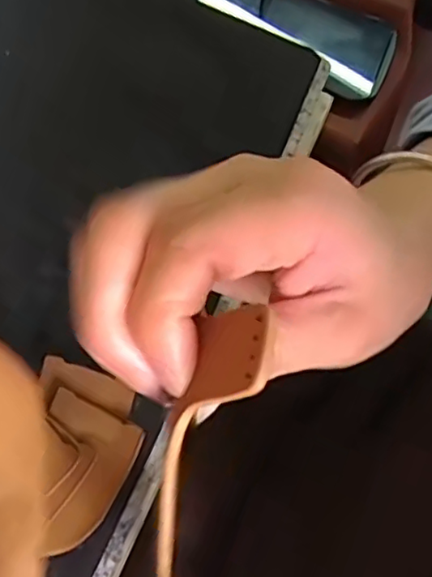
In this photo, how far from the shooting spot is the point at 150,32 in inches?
13.05

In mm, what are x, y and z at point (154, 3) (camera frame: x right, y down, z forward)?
(-35, -160, 339)

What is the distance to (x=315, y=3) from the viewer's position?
0.464m

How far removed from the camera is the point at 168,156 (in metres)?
0.325

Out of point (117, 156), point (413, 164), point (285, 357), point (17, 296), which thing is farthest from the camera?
point (117, 156)

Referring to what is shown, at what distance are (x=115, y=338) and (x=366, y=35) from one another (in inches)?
15.30

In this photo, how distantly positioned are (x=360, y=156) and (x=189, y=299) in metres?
0.328

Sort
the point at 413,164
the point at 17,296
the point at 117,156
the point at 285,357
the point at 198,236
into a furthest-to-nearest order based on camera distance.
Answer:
the point at 117,156, the point at 17,296, the point at 413,164, the point at 285,357, the point at 198,236

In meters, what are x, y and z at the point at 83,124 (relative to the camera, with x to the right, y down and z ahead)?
(-0.069, -0.086, 0.316)

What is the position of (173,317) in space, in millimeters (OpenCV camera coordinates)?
(-9, 6, 136)

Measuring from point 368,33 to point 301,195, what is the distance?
1.174 ft

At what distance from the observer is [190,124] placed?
1.102 feet

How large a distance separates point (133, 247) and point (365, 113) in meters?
0.341

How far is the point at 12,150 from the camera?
1.025 ft

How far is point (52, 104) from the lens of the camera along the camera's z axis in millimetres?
316

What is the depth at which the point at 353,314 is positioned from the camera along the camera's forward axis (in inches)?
6.49

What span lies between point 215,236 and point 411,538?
0.672 ft

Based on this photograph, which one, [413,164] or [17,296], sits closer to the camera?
[413,164]

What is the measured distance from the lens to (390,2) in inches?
18.11

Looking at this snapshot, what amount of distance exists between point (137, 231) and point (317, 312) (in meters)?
0.052

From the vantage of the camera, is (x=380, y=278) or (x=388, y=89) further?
(x=388, y=89)

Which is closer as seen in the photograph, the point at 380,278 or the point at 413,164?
the point at 380,278

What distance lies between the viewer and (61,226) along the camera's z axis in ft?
0.994
